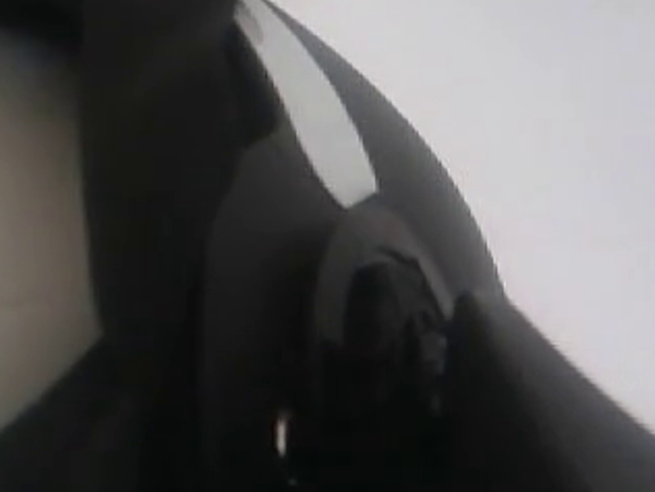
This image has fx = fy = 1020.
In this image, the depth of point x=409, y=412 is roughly eleven centimetres.
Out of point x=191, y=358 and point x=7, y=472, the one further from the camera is point x=191, y=358.
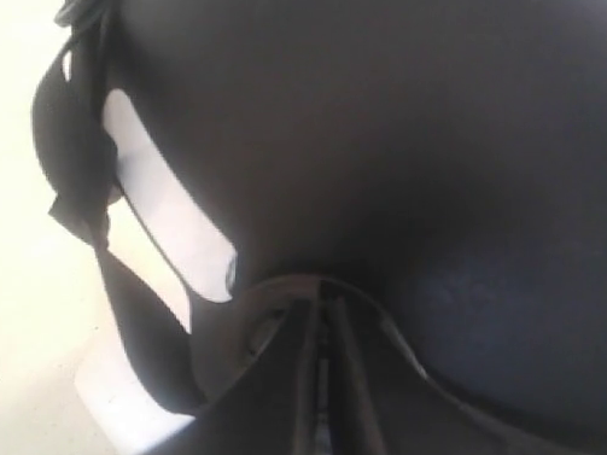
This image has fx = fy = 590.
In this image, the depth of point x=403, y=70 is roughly eleven centimetres.
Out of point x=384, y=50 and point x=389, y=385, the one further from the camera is point x=384, y=50.
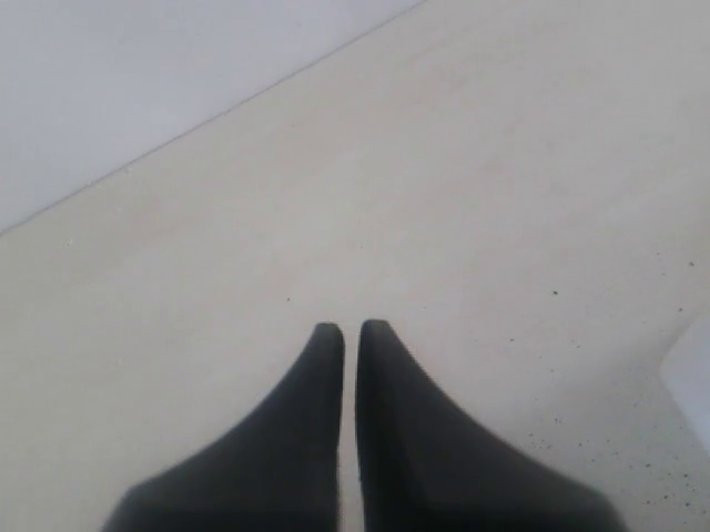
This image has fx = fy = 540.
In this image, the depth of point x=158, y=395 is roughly forty-six centimetres.
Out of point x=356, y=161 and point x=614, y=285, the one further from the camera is point x=356, y=161.
